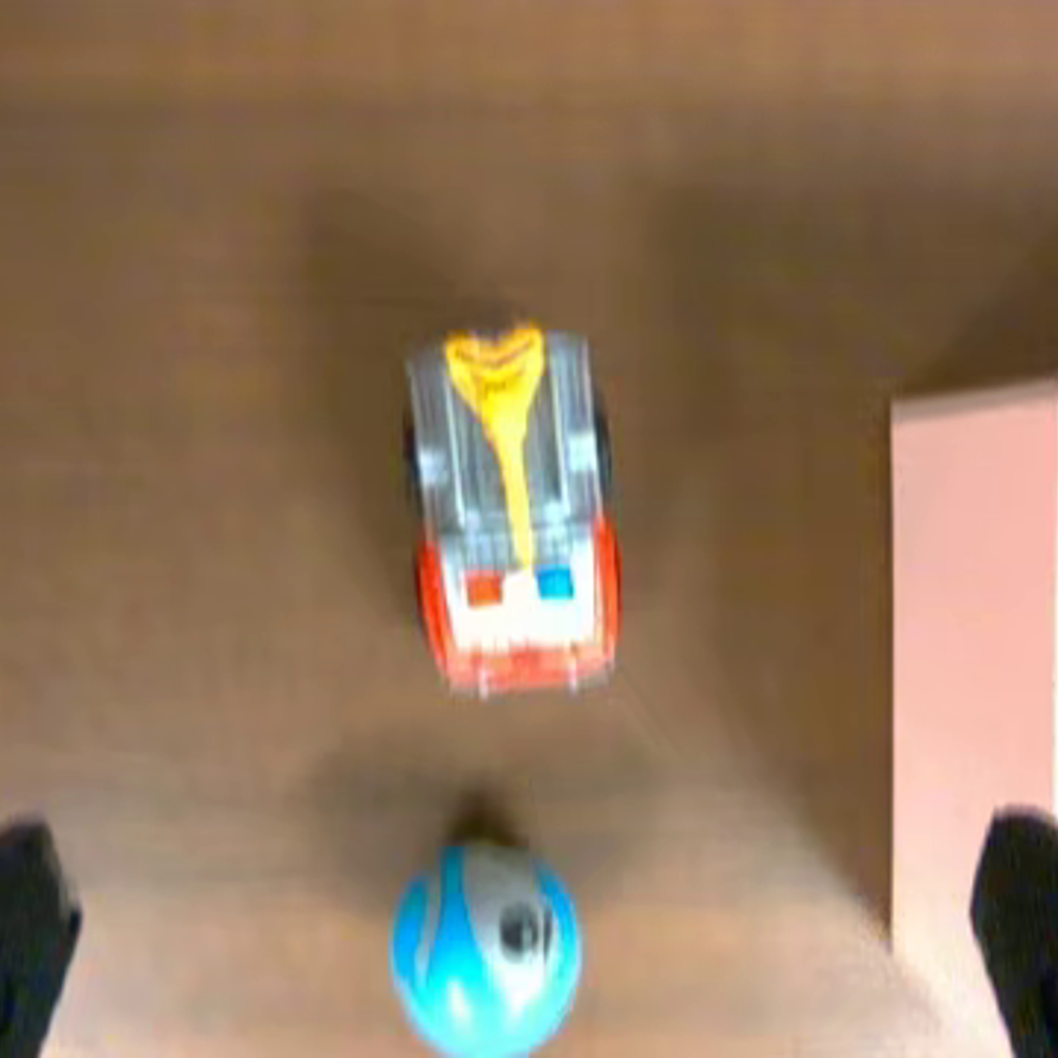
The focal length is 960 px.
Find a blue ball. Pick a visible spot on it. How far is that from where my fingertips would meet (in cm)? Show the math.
Where the fingertips would meet: at (521, 869), depth: about 9.5 cm
Blue ball: at (486, 930), depth: about 27.6 cm
Ahead = object depth - fingertip depth = 27.6 - 9.5 = 18.1 cm
Right of the fingertips: about -1.2 cm
Down from the fingertips: about 8.2 cm
Distance = sqrt(ahead^2 + right^2 + down^2) = sqrt(18.1^2 + (-1.2)^2 + 8.2^2) = 19.9 cm
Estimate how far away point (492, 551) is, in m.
0.25
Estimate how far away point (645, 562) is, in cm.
32.5
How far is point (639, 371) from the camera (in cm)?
32.2
